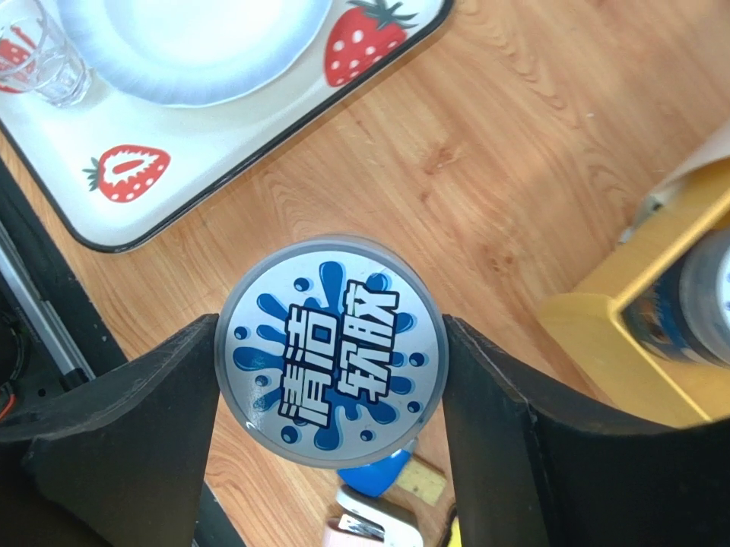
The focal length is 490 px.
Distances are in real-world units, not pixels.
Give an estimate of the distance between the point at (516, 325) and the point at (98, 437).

approx. 33.6 cm

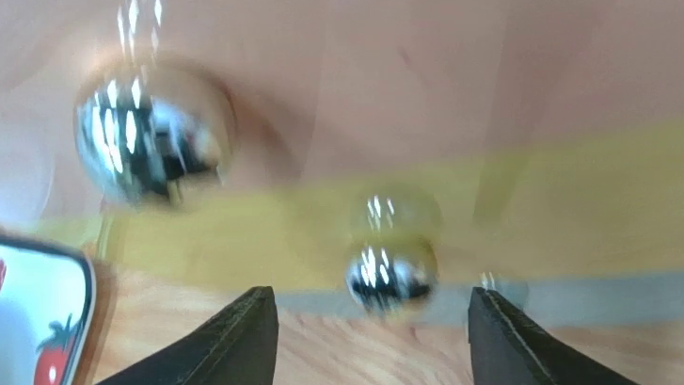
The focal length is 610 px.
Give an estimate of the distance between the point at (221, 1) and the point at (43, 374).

approx. 41.2 cm

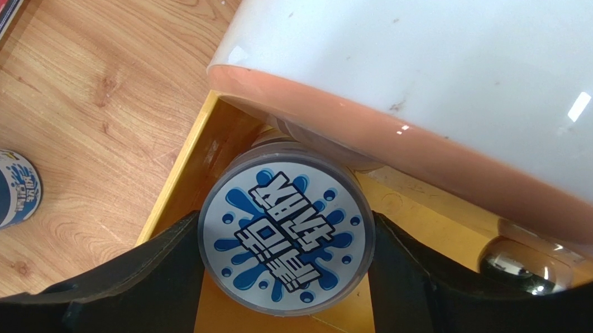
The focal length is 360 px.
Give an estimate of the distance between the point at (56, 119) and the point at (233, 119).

approx. 22.4 cm

